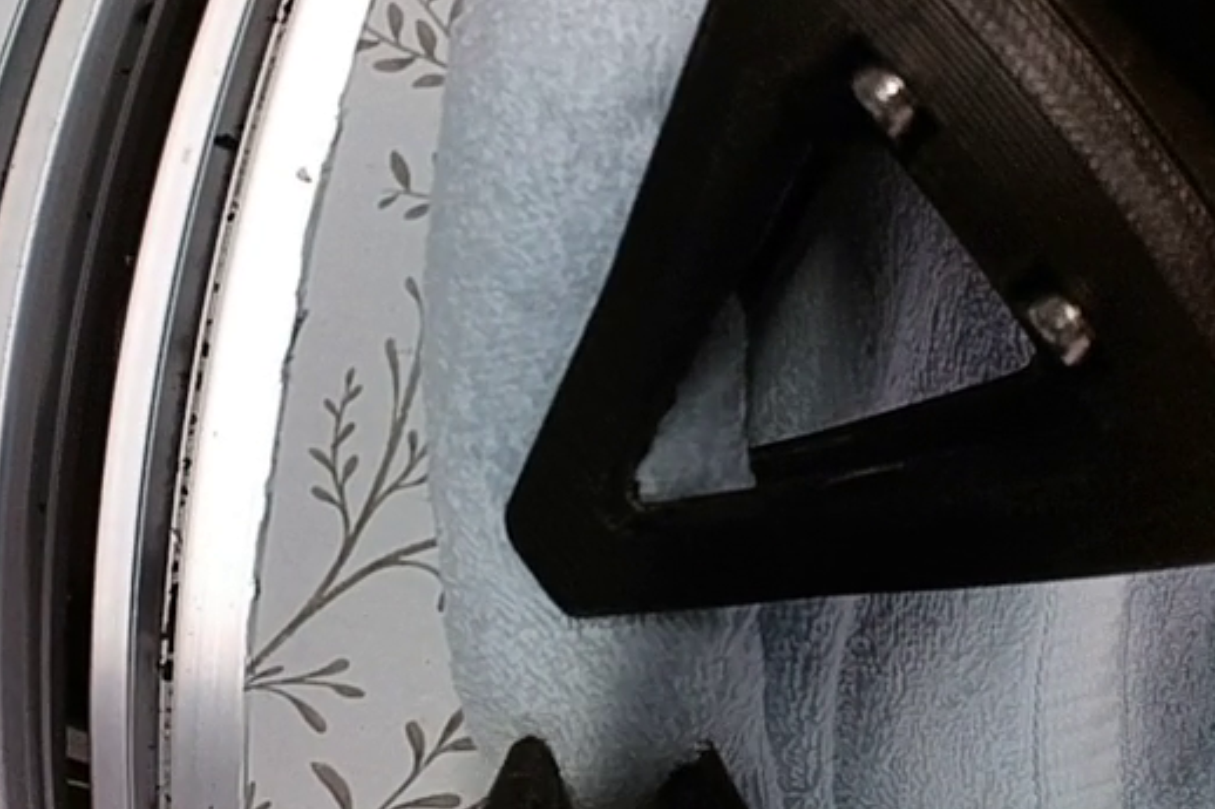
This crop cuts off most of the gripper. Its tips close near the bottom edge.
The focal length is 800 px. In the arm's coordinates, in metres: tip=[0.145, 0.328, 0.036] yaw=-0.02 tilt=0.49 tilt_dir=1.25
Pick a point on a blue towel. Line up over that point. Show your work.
Blue towel: at (944, 758)
Where the gripper would land: (583, 690)
Error right in the picture: about 0.064 m
Error up in the picture: about -0.020 m
Picture right, in the arm's axes = (cos(yaw), sin(yaw)) = (cos(-0.02), sin(-0.02)) = (1.000, -0.020)
Picture up, in the arm's axes = (-sin(yaw), cos(yaw)) = (0.020, 1.000)
Move = error right * picture right + error up * picture up = 0.064 * (1.000, -0.020) + (-0.020) * (0.020, 1.000) = (0.064, -0.021) m
Goal = tip + move = (0.145, 0.328) + (0.064, -0.021) = (0.209, 0.307) m
Distance to move = sqrt(0.064^2 + (-0.021)^2) = 0.067 m
Lined up before moving (within 0.02 m)? 0.067 >= 0.02, so no
